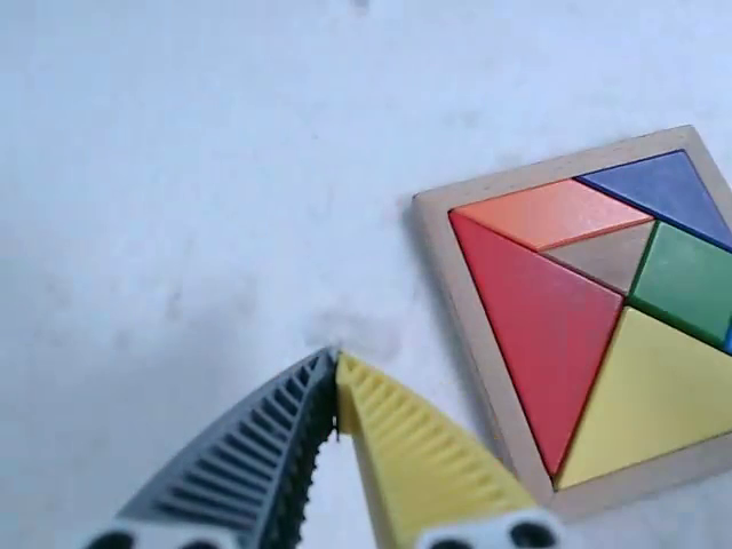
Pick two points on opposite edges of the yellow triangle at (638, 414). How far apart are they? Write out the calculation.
True size ≈ 3.8 cm
Edge pixels: (591, 396), (704, 440)
Apparent size = √((704 - 591)² + (440 - 396)²) = 121 px
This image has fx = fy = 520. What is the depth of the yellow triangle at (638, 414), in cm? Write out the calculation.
Distance = focal length × true size / apparent size = 520 × 3.8 / 121 = 16.3 cm
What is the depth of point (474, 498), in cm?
8.4
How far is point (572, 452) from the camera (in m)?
0.164
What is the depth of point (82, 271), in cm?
18.5
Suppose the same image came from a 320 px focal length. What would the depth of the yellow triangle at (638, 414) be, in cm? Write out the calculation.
Distance = focal length × true size / apparent size = 320 × 3.8 / 121 = 10.0 cm
